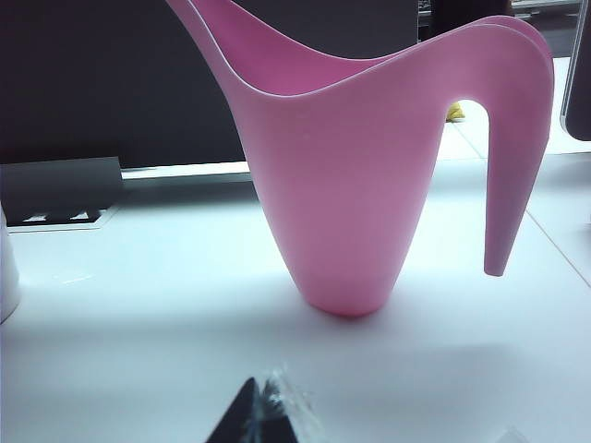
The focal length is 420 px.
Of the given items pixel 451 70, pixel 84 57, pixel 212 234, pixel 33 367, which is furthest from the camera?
pixel 84 57

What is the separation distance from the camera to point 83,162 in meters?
0.621

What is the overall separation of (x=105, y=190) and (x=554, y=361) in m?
0.603

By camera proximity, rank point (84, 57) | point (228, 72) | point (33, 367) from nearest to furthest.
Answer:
1. point (228, 72)
2. point (33, 367)
3. point (84, 57)

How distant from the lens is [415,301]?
1.180ft

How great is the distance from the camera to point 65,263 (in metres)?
0.462

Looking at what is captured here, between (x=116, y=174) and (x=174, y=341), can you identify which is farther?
(x=116, y=174)

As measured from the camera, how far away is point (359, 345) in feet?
1.042

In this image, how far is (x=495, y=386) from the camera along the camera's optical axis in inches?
10.88

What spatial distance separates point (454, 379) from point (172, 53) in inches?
19.89

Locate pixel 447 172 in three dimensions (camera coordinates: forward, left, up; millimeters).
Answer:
(602, -210, 69)

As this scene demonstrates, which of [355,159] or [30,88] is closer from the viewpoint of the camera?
[355,159]

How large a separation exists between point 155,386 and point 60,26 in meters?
0.489

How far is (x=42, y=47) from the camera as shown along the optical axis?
557 millimetres

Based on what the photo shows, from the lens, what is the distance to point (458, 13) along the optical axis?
8.771 ft

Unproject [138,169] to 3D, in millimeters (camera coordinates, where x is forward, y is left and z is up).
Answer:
(645, 249, 78)

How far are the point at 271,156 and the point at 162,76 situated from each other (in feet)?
1.235

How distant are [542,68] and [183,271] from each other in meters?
0.348

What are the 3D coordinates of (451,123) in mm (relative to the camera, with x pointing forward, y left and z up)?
(780, -278, 180)

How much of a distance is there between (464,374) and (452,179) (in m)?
0.346

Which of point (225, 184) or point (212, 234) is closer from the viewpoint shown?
point (212, 234)

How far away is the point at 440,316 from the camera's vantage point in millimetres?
340

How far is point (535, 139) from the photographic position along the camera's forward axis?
0.771ft
